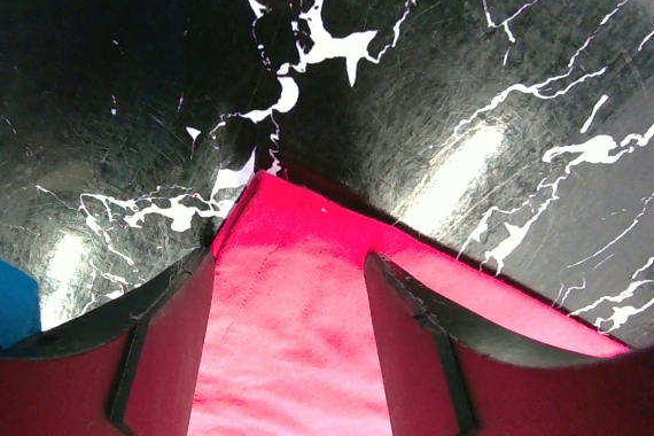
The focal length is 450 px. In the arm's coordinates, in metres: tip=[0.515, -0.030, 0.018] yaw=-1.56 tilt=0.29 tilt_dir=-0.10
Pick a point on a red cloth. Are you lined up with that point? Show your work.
Red cloth: pixel (289, 397)
Going straight down, the gripper lands at: (289, 258)
Error right in the picture ≈ 0.001 m
Error up in the picture ≈ -0.083 m
Picture right, in the arm's axes = (cos(yaw), sin(yaw)) = (cos(-1.56), sin(-1.56)) = (0.011, -1.000)
Picture up, in the arm's axes = (-sin(yaw), cos(yaw)) = (1.000, 0.011)
Move = error right × picture right + error up × picture up = 0.001 × (0.011, -1.000) + (-0.083) × (1.000, 0.011) = (-0.083, -0.002) m
Goal = tip + move = (0.515, -0.030) + (-0.083, -0.002) = (0.432, -0.032) m
Distance to move = √((-0.083)² + (-0.002)²) = 0.083 m
Lined up (within 0.02 m)? 0.083 ≥ 0.02, so no
